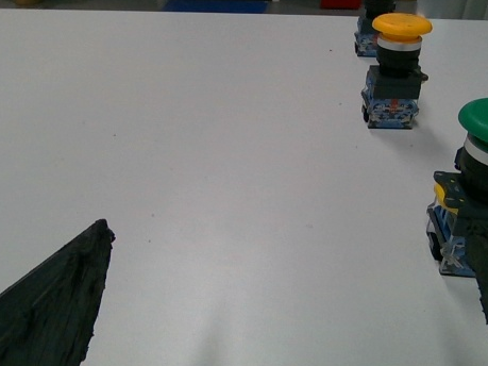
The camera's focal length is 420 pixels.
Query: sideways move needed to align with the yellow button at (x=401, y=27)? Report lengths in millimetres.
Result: 89 millimeters right
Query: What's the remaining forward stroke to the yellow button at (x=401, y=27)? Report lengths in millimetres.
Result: 191 millimeters
